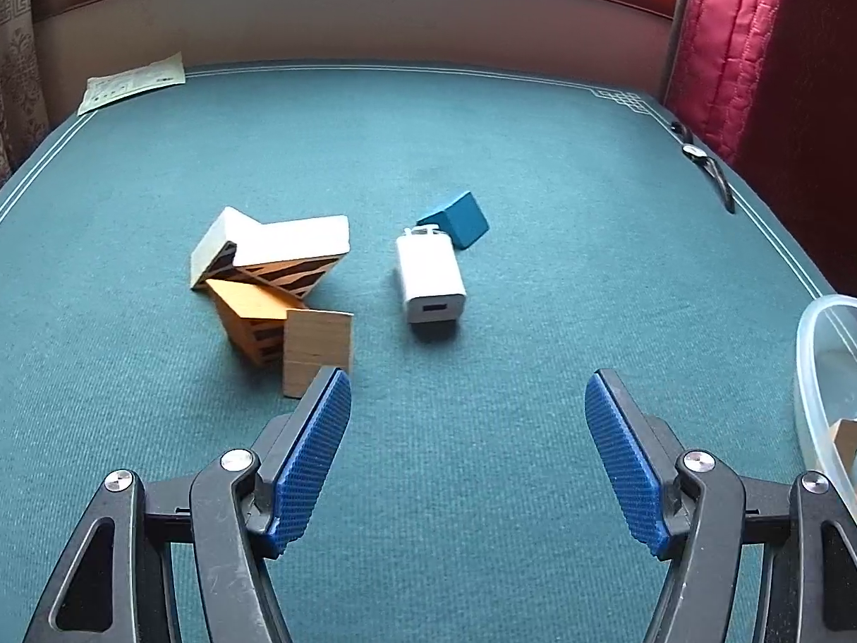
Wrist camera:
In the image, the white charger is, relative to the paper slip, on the right.
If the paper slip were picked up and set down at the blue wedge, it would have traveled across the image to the right.
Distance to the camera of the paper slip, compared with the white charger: farther.
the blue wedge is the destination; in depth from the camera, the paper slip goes closer
